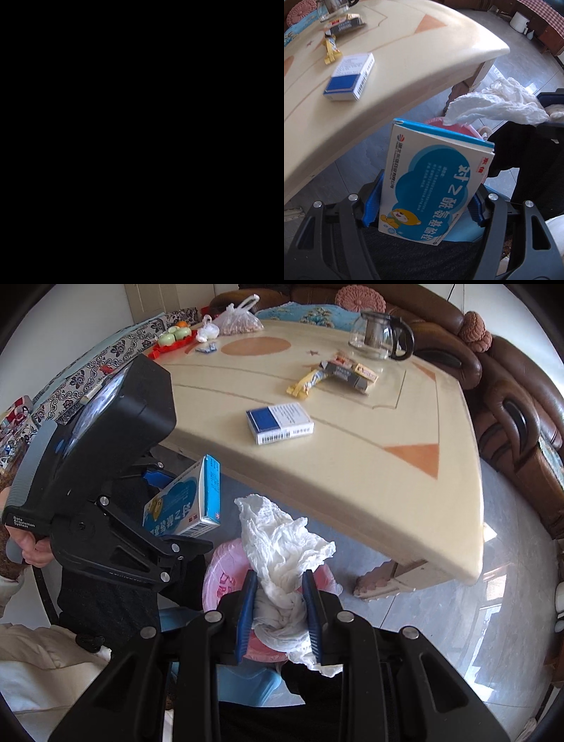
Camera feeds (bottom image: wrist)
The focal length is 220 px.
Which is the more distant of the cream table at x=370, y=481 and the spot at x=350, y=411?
The spot at x=350, y=411.

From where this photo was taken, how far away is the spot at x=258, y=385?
36.3 cm.

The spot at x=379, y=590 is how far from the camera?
47.4 cm.

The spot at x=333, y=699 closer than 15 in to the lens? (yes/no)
Yes.

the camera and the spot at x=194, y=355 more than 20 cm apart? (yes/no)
Yes.

